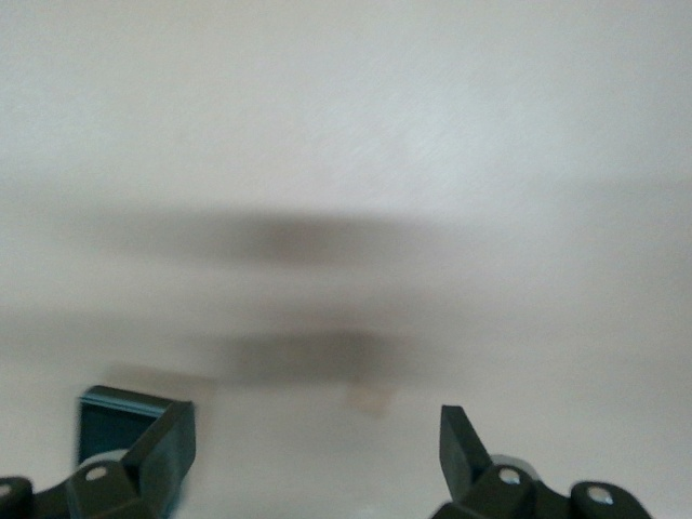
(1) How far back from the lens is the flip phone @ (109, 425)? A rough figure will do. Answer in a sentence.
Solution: Relative to the camera, the flip phone @ (109, 425) sits at a depth of 27 centimeters.
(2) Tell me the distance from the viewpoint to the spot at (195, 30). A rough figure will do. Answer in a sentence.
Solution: Along the camera's viewing axis, the spot at (195, 30) is 24 centimeters out.
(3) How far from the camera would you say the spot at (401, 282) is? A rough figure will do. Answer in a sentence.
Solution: The camera sees the spot at (401, 282) at a depth of 26 centimeters.
